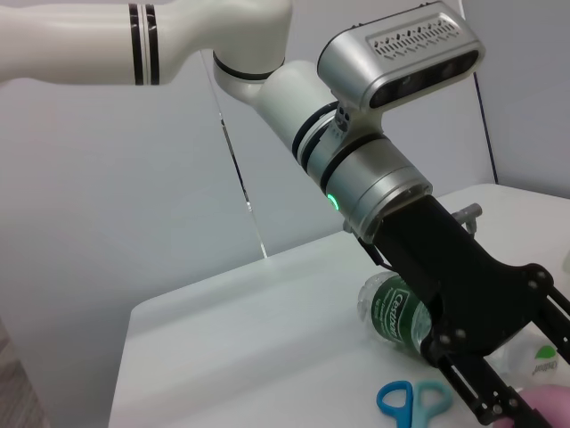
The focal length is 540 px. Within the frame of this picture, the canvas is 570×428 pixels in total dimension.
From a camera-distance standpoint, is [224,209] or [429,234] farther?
[224,209]

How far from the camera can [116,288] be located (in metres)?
0.814

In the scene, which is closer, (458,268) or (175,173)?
(458,268)

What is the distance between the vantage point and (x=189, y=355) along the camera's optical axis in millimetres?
584

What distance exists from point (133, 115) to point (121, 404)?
409mm

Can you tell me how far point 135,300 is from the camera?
32.46 inches

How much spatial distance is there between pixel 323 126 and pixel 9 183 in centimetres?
56.2

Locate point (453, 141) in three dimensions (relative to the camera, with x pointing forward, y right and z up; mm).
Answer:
(873, 262, 119)

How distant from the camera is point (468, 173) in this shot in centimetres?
89.1

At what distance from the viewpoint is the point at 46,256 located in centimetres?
78.2

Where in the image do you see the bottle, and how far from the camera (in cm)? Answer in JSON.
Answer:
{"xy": [392, 307], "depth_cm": 44.6}

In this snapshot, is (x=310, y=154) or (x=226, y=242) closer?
(x=310, y=154)

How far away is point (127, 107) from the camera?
2.503 ft

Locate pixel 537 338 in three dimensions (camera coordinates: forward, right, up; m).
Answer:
(0.358, 0.162, -0.081)

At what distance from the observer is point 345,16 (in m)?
0.797

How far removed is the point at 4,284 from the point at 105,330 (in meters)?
0.156

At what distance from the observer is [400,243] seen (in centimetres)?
31.8

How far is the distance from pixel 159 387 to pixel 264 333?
119mm
